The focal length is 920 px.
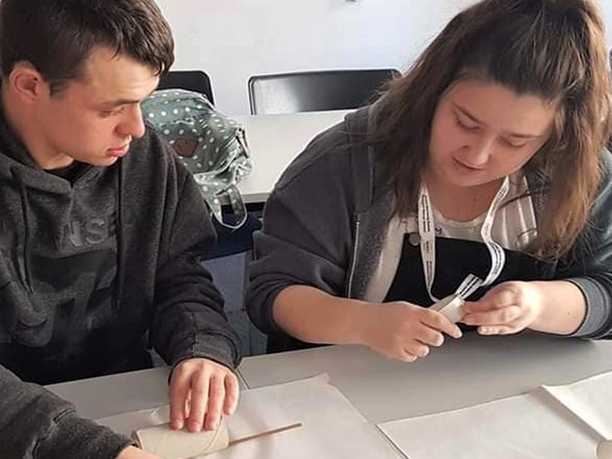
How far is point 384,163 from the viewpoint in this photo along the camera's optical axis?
111 cm

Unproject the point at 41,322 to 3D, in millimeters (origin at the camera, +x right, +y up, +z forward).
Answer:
(-309, -108, 1074)

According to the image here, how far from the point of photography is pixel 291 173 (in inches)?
44.8

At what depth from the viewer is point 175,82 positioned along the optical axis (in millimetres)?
2298

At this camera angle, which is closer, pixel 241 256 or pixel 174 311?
pixel 174 311

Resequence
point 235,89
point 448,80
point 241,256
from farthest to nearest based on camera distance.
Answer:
point 235,89 → point 241,256 → point 448,80

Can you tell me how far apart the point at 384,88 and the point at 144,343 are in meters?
0.46

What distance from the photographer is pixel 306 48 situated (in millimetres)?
3381

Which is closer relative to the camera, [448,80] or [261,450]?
[261,450]

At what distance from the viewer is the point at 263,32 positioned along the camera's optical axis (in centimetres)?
330

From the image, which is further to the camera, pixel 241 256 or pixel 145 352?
pixel 241 256

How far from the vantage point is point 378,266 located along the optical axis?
1.13 meters

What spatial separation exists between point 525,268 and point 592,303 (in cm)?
11

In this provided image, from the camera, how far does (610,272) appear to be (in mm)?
1126

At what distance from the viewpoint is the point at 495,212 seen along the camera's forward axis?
1130 mm

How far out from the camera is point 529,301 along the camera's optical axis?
1.00 metres

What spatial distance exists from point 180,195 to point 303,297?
0.66ft

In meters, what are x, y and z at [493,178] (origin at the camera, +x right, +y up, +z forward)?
(0.22, 0.06, 1.08)

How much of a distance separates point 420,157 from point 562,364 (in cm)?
29

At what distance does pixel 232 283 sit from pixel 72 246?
1573 millimetres

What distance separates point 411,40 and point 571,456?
2.87 m

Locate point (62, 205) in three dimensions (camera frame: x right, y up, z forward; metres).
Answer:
(-0.27, 0.03, 1.01)

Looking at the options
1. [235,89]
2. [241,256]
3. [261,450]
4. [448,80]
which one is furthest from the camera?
[235,89]
